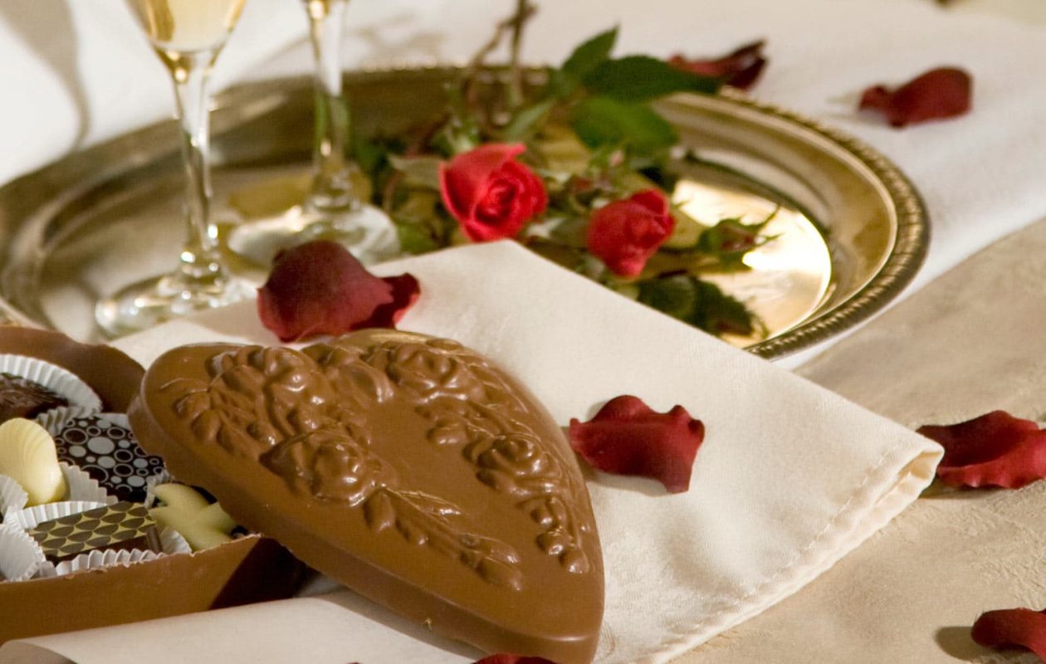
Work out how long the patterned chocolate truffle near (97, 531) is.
3.0 cm
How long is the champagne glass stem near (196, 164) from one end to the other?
7.6 cm
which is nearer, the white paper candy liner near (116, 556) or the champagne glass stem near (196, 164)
the white paper candy liner
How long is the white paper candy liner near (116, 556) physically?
3.5 cm
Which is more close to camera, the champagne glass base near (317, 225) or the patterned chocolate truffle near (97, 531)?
the patterned chocolate truffle
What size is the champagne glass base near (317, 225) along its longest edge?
6.1 cm
